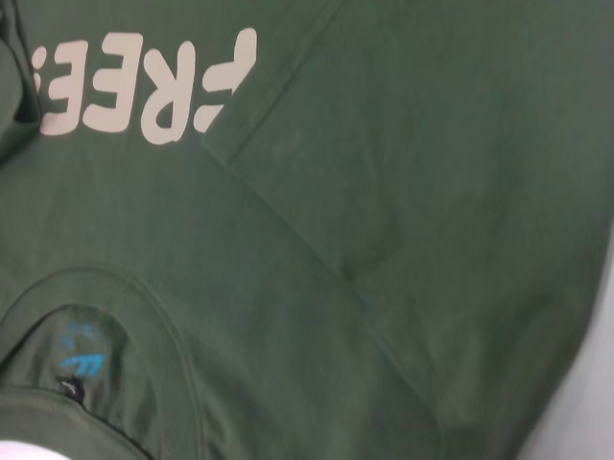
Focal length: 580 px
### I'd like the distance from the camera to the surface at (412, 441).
20.5 cm.

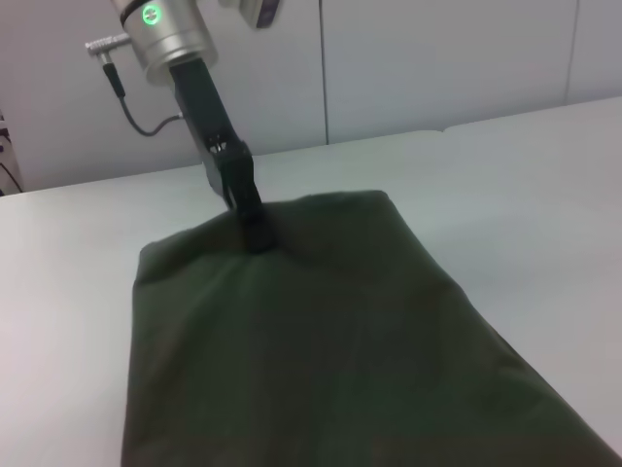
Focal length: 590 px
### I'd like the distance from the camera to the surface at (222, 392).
35.2 cm.

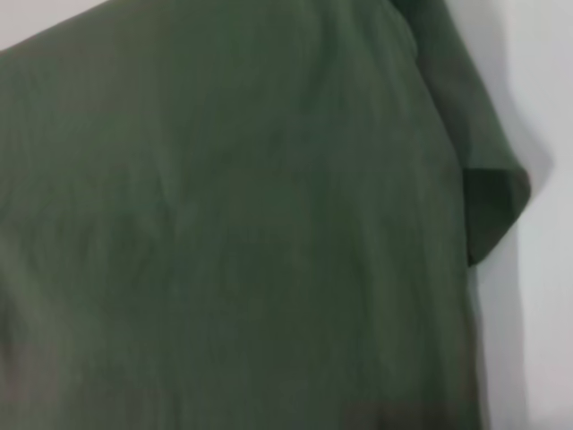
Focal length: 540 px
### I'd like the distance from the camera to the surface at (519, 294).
19.1 cm.

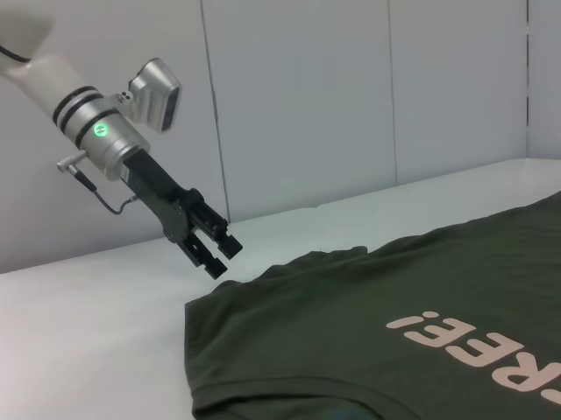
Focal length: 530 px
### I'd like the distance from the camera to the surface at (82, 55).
79.2 cm.

